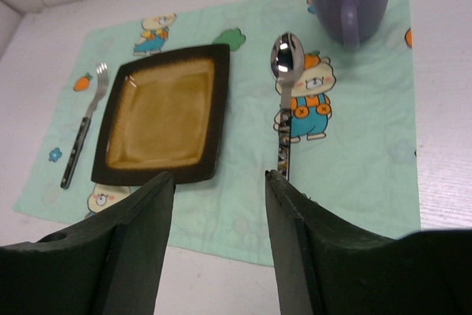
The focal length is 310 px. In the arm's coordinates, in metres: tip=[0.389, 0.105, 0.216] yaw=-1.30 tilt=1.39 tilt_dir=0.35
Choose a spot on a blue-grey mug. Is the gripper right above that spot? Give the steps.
Blue-grey mug: pixel (353, 8)
Going straight down, the gripper lands at: (305, 244)
Offset right in the picture ≈ 0.088 m
Offset up in the picture ≈ 0.185 m
Picture right, in the arm's axes = (cos(yaw), sin(yaw)) = (cos(-1.30), sin(-1.30)) = (0.267, -0.964)
Picture up, in the arm's axes = (-sin(yaw), cos(yaw)) = (0.964, 0.267)
Move = offset right × picture right + offset up × picture up = 0.088 × (0.267, -0.964) + 0.185 × (0.964, 0.267) = (0.202, -0.035) m
Target = tip + move = (0.389, 0.105) + (0.202, -0.035) = (0.591, 0.070) m
Distance to move = √(0.202² + (-0.035)²) = 0.205 m
Lined up (within 0.02 m)? 0.205 ≥ 0.02, so no
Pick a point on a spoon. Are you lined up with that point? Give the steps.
Spoon: pixel (287, 55)
Going straight down, the gripper lands at: (305, 244)
Offset right in the picture ≈ 0.011 m (measured in the arm's xy plane; from this camera angle, the point appears left of the landing spot)
Offset up in the picture ≈ 0.210 m
Picture right, in the arm's axes = (cos(yaw), sin(yaw)) = (cos(-1.30), sin(-1.30)) = (0.267, -0.964)
Picture up, in the arm's axes = (-sin(yaw), cos(yaw)) = (0.964, 0.267)
Move = offset right × picture right + offset up × picture up = 0.011 × (0.267, -0.964) + 0.210 × (0.964, 0.267) = (0.205, 0.045) m
Target = tip + move = (0.389, 0.105) + (0.205, 0.045) = (0.594, 0.150) m
Distance to move = √(0.205² + 0.045²) = 0.210 m
Lined up (within 0.02 m)? 0.210 ≥ 0.02, so no
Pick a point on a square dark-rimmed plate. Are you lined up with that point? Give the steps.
Square dark-rimmed plate: pixel (161, 124)
Going straight down, the gripper lands at: (305, 244)
Offset right in the picture ≈ -0.174 m
Offset up in the picture ≈ 0.171 m
Picture right, in the arm's axes = (cos(yaw), sin(yaw)) = (cos(-1.30), sin(-1.30)) = (0.267, -0.964)
Picture up, in the arm's axes = (-sin(yaw), cos(yaw)) = (0.964, 0.267)
Move = offset right × picture right + offset up × picture up = -0.174 × (0.267, -0.964) + 0.171 × (0.964, 0.267) = (0.118, 0.213) m
Target = tip + move = (0.389, 0.105) + (0.118, 0.213) = (0.507, 0.318) m
Distance to move = √(0.118² + 0.213²) = 0.244 m
Lined up (within 0.02 m)? 0.244 ≥ 0.02, so no
